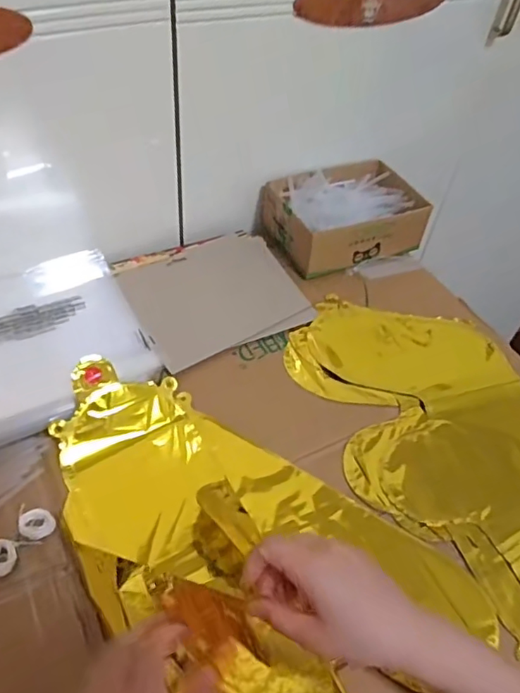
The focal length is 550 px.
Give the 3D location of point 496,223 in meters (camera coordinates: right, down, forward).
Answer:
(0.521, -0.271, 1.204)

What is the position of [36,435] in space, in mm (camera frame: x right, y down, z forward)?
(-211, 84, 516)

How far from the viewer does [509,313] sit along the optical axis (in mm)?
1352

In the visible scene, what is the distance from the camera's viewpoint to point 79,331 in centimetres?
58.0

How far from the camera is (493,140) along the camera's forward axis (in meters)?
1.093

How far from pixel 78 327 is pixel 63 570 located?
24.7cm

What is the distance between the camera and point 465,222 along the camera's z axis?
1.252m

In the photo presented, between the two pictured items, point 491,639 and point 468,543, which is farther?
point 468,543

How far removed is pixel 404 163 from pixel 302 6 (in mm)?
420

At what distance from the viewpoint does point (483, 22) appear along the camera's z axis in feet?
2.376

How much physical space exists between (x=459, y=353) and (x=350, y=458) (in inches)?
8.06

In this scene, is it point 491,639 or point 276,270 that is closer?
point 491,639

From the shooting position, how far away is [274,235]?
742 mm

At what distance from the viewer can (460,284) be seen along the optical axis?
1389 mm

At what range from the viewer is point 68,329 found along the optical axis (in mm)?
580

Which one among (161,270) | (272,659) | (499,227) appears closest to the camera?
(272,659)

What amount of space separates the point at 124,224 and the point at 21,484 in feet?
1.091

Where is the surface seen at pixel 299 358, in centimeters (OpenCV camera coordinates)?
(4.5, 1.3, 61.1)

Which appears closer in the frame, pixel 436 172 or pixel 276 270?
pixel 276 270

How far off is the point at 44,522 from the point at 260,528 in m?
0.184

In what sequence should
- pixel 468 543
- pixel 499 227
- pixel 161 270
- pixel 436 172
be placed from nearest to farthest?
1. pixel 468 543
2. pixel 161 270
3. pixel 436 172
4. pixel 499 227

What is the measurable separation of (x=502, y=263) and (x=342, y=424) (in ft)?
2.940

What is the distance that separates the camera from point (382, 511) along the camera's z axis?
0.498 m
